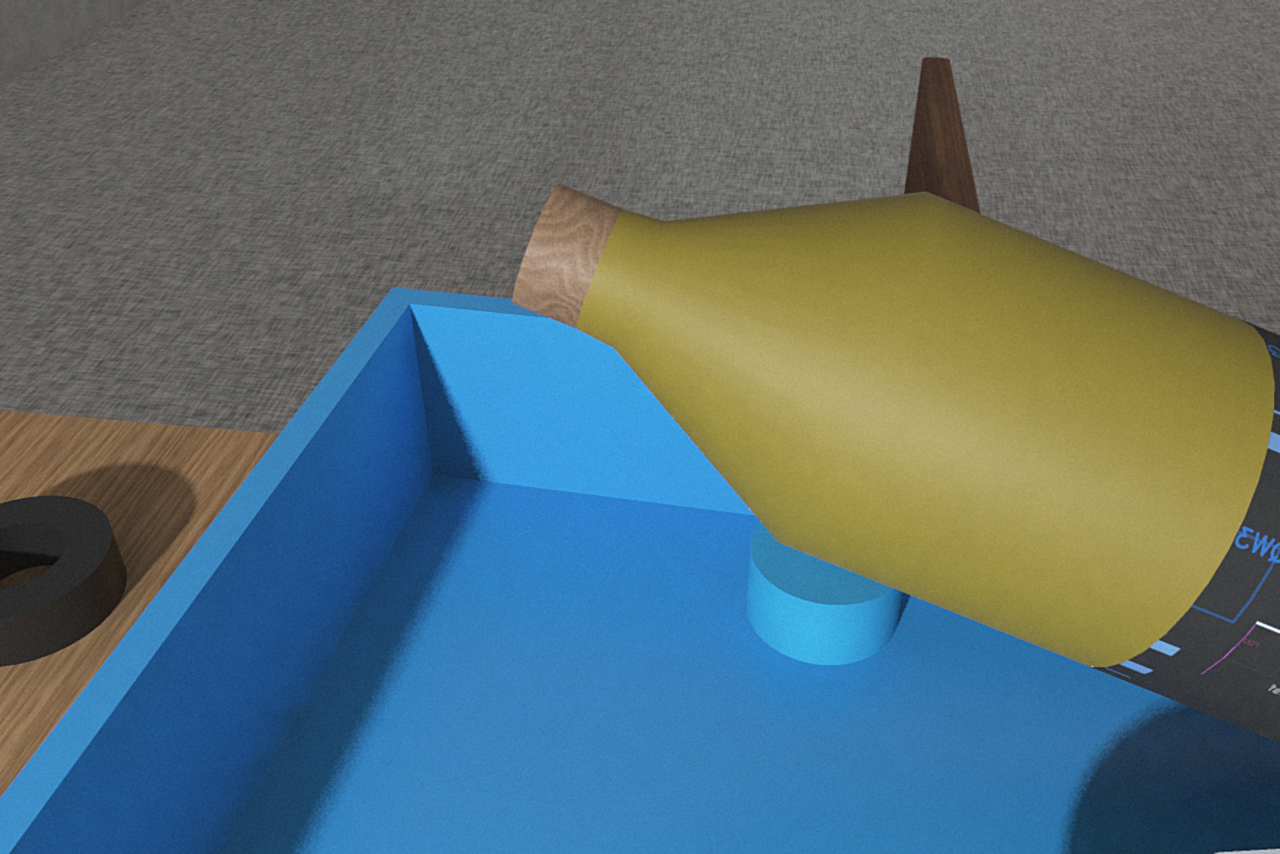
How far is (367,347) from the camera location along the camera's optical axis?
1.207ft

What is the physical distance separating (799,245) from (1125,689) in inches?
7.35

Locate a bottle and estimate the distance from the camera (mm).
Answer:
(963, 420), 233 mm

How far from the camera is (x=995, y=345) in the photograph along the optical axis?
0.234 metres

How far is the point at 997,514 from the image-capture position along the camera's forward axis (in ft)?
0.782

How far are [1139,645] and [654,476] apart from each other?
0.192 m

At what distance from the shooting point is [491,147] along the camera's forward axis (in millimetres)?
3066

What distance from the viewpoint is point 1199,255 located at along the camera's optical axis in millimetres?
2557

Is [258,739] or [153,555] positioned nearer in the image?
[258,739]

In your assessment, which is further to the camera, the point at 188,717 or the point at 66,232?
the point at 66,232

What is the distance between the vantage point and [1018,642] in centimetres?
36.2

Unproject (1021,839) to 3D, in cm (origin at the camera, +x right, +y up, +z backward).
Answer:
(9.9, -10.7, -30.6)

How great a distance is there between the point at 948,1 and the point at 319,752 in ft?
13.915

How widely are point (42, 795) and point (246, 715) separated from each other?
7.8cm

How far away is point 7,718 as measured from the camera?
0.344m

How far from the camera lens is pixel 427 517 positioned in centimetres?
41.2

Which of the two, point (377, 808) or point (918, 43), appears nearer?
point (377, 808)

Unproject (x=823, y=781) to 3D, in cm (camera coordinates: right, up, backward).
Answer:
(5.0, -9.7, -32.1)
